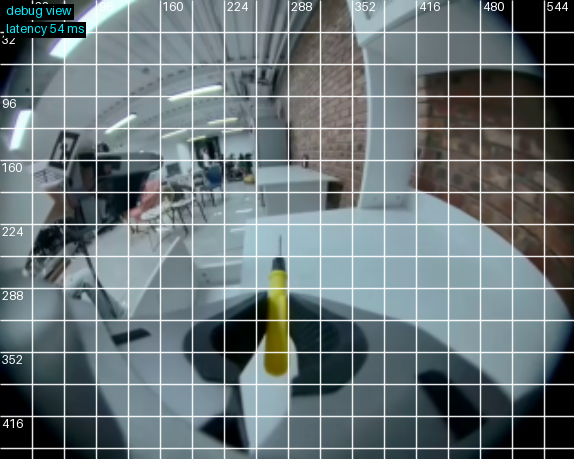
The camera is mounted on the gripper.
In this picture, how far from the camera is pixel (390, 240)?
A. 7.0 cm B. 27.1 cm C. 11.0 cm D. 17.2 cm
B. 27.1 cm
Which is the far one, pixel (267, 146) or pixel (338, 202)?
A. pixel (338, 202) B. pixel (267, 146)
B. pixel (267, 146)
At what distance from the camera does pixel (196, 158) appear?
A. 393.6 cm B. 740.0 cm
A. 393.6 cm
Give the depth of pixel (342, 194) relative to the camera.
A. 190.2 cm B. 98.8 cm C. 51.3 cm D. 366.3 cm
B. 98.8 cm
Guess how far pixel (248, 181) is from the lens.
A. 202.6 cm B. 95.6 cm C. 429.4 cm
C. 429.4 cm
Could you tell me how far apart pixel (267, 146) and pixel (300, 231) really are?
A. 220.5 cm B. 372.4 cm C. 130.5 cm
A. 220.5 cm
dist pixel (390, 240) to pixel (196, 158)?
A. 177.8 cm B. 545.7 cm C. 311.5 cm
B. 545.7 cm
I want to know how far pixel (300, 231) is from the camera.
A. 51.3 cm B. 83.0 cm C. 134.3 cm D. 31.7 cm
D. 31.7 cm
